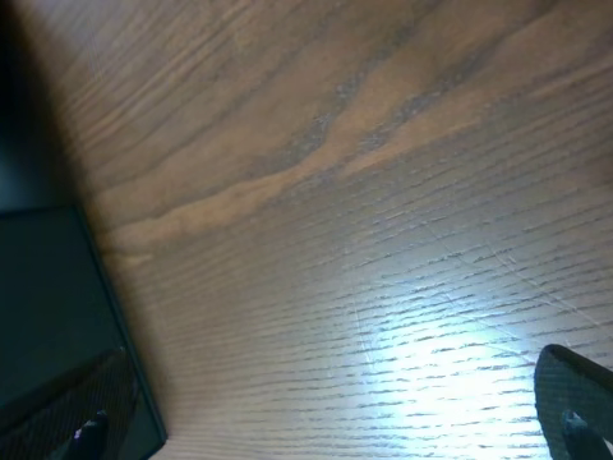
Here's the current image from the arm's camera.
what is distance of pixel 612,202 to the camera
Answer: ~4.9 inches.
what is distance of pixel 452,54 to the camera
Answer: ~5.5 inches.
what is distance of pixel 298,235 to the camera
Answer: ~7.6 inches.
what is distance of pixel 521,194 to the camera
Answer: ~5.4 inches.
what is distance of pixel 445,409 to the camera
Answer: ~6.7 inches.
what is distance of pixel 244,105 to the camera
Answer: ~7.6 inches.
